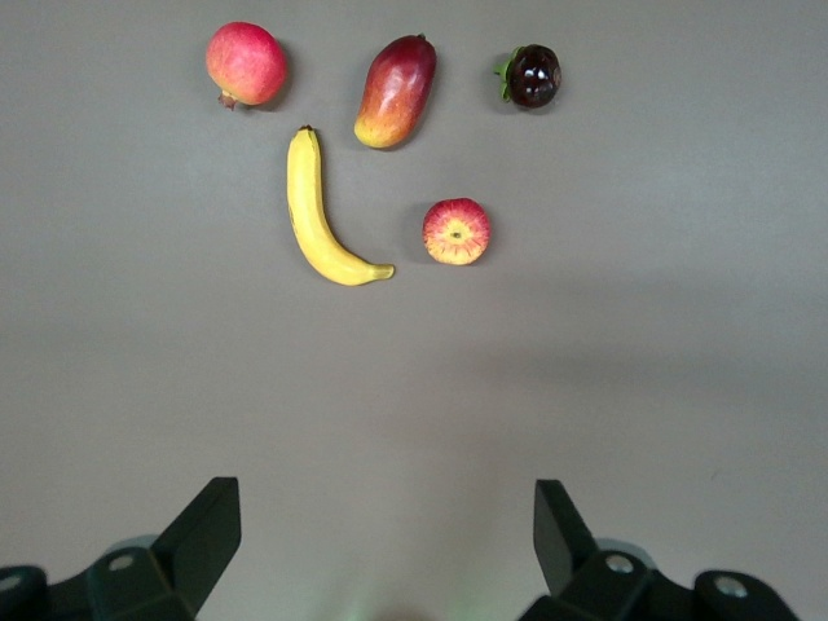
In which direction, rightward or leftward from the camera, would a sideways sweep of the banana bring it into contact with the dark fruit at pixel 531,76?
Rightward.

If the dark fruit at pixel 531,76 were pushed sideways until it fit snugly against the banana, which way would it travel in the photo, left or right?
Left.

